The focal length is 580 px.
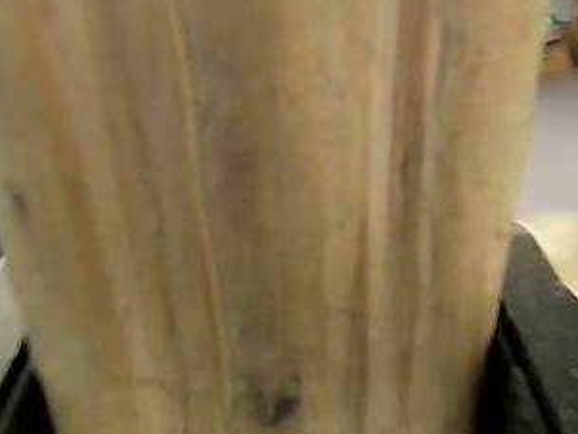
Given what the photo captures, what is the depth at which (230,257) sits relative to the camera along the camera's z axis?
0.056 meters

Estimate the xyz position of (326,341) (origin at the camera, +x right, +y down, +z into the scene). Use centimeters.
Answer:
(0.4, 1.2, 5.9)

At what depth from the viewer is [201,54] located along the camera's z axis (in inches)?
1.92

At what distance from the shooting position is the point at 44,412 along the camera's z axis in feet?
0.204

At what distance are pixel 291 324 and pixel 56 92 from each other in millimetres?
31

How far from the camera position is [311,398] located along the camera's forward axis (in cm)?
6.2

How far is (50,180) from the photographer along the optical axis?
0.053m

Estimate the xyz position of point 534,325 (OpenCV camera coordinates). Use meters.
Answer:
(0.026, 0.012, 0.065)

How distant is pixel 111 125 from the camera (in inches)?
1.99

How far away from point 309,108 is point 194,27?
0.48 inches

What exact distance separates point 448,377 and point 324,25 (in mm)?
39

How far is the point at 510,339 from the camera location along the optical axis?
64mm

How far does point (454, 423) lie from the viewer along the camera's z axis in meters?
0.066
